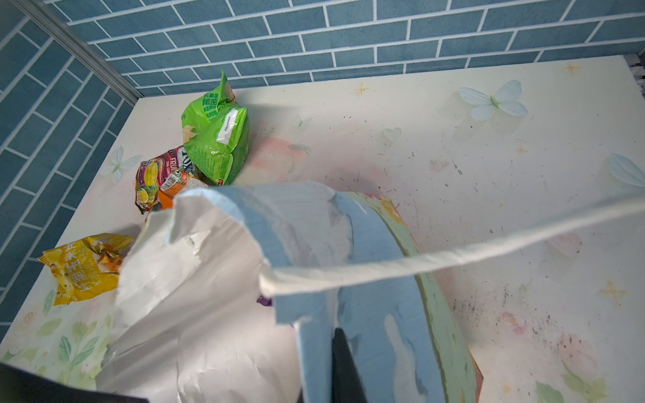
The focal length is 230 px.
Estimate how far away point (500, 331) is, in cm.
29.0
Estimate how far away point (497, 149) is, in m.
0.384
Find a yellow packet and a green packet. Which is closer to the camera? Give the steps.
Yellow packet: at (84, 263), depth ≈ 38.4 cm
Green packet: at (213, 118), depth ≈ 42.6 cm
Compare the depths: 38.4 < 42.6
Closer: yellow packet
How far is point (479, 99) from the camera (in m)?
0.429
